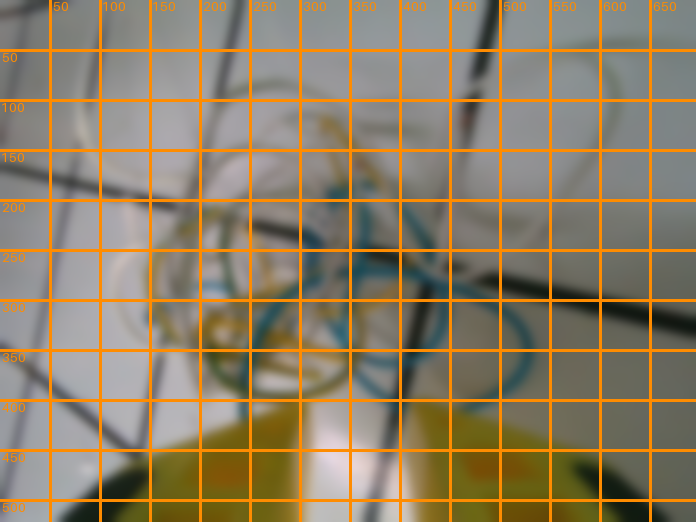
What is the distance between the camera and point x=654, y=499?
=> 84 mm
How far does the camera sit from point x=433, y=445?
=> 71 mm
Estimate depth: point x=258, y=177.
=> 149 mm
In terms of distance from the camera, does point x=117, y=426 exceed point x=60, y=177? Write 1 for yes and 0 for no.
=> 0
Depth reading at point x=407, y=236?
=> 110 mm
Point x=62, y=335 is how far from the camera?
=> 209 mm
